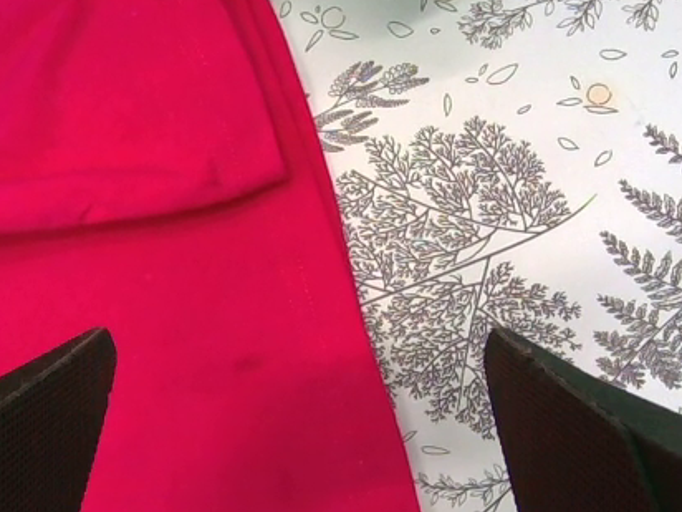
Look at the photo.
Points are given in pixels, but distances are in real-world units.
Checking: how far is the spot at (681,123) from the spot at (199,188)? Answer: 160 millimeters
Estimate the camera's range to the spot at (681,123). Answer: 217 millimeters
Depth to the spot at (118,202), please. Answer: 218 millimeters
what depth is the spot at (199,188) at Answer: 218 millimeters
